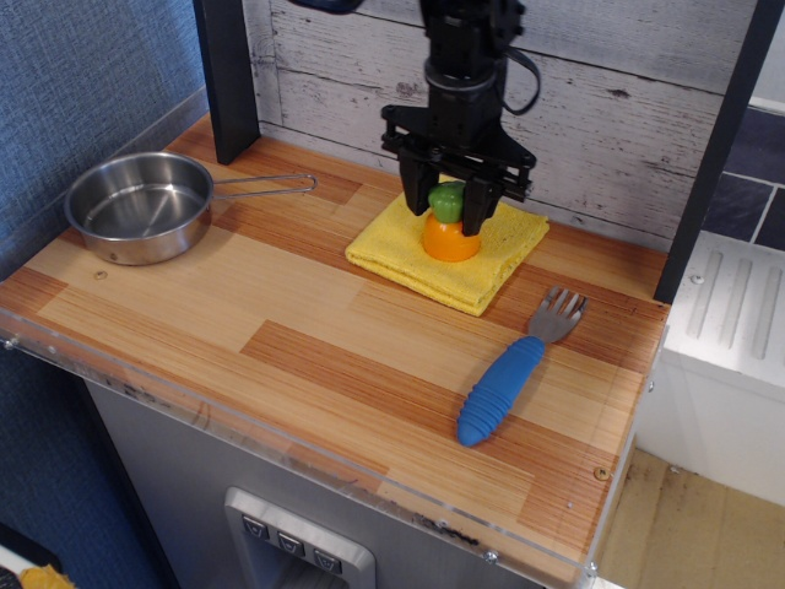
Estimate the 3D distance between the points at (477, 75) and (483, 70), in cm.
0.8
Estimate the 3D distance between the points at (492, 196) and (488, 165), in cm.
1.9
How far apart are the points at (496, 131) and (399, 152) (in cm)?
6.1
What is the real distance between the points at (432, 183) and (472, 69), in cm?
11.4
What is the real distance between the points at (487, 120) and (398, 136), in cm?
6.2
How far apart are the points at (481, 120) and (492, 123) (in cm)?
2.1
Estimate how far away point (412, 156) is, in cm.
46.2
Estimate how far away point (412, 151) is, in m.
0.460
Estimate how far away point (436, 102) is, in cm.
42.4
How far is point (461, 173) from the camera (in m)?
0.460
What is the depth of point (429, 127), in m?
0.439
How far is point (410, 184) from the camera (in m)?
0.478
